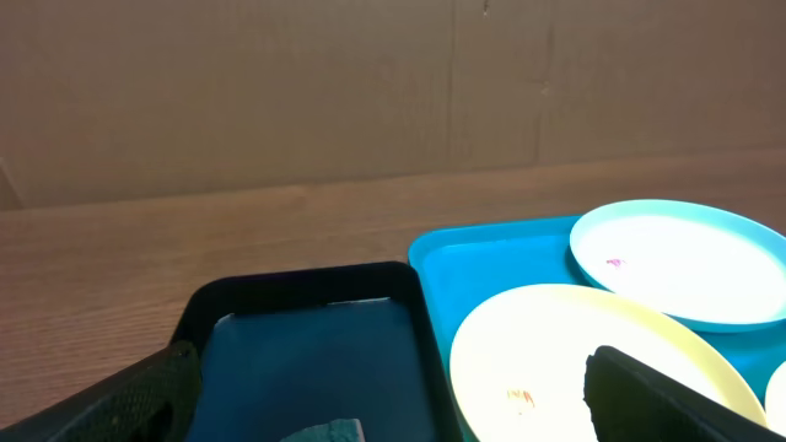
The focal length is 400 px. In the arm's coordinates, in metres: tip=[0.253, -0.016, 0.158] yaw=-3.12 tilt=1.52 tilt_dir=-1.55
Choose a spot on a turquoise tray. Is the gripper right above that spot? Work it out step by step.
Turquoise tray: at (473, 262)
Spot straight below the gripper: below the picture
Offset right in the picture ~ 0.077 m
Offset up in the picture ~ 0.273 m
Picture right, in the arm's axes = (cos(yaw), sin(yaw)) = (cos(-3.12), sin(-3.12)) = (-1.000, -0.022)
Picture up, in the arm's axes = (-sin(yaw), cos(yaw)) = (0.022, -1.000)
Move = offset right * picture right + offset up * picture up = 0.077 * (-1.000, -0.022) + 0.273 * (0.022, -1.000) = (-0.071, -0.275) m
New position = tip + move = (0.253, -0.016) + (-0.071, -0.275) = (0.182, -0.291) m
Length of the move = sqrt((-0.071)**2 + (-0.275)**2) = 0.284 m
Lined up (within 0.02 m)? 0.284 >= 0.02, so no
